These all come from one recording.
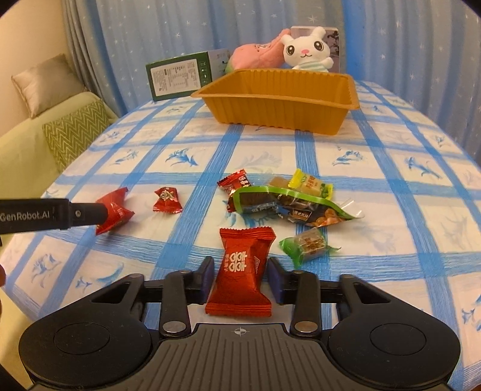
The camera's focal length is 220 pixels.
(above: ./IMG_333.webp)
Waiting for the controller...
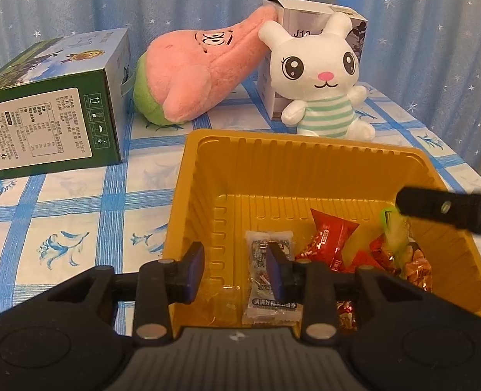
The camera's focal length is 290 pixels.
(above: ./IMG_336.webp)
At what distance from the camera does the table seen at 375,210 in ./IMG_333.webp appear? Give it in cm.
20.0

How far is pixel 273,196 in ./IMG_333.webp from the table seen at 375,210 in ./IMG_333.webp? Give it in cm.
11.1

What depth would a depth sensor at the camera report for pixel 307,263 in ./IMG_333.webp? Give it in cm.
17.1

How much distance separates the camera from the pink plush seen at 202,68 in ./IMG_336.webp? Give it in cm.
35.4

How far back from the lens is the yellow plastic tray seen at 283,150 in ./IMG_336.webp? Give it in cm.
28.5

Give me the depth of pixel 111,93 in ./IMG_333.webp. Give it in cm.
116.3

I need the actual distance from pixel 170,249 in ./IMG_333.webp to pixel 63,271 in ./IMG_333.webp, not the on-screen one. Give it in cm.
13.4

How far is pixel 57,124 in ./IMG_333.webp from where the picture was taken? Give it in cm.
83.9

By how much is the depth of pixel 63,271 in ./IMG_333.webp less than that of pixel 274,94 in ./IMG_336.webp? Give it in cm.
23.1

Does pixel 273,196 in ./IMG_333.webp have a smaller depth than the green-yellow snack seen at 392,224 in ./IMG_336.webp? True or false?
true

